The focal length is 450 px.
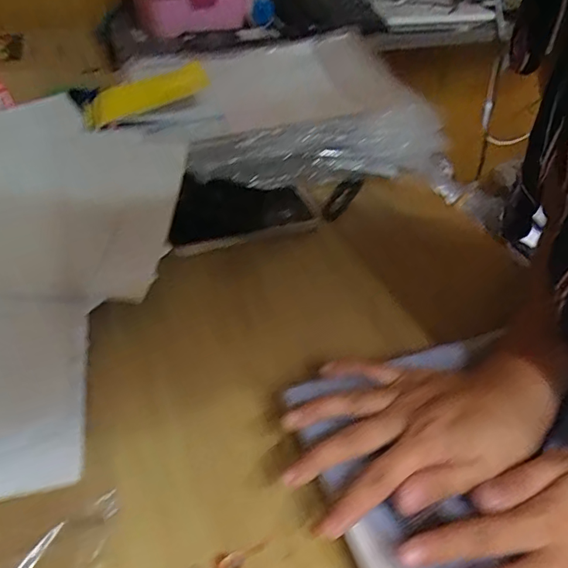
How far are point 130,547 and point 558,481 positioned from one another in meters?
0.222

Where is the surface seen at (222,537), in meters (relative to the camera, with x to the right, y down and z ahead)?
(-0.034, 0.141, 0.251)

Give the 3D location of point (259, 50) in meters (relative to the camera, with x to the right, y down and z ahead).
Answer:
(-0.034, -0.330, 0.638)

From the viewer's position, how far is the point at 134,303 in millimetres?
346

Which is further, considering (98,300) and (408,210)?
(408,210)

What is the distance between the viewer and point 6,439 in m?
0.281

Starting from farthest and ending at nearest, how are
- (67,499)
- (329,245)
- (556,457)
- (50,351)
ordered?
1. (329,245)
2. (50,351)
3. (67,499)
4. (556,457)

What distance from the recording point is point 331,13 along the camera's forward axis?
73.4 centimetres

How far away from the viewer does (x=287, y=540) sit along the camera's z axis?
0.250 m

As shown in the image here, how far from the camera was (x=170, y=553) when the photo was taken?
24.3cm

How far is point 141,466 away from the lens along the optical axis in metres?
0.274

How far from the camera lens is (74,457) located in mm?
279

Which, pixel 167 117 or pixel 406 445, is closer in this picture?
pixel 406 445

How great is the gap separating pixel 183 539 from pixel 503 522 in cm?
16.5

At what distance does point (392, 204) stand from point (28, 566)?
1.455 ft

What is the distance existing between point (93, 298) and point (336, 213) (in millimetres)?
261

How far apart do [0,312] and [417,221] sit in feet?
1.337

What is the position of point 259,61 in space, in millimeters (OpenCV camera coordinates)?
(-34, -301, 613)

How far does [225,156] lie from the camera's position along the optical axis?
0.477 meters

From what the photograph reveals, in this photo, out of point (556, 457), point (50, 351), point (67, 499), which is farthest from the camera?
point (50, 351)

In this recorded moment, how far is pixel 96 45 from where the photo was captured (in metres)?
0.680

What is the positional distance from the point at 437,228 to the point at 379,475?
34.1 cm
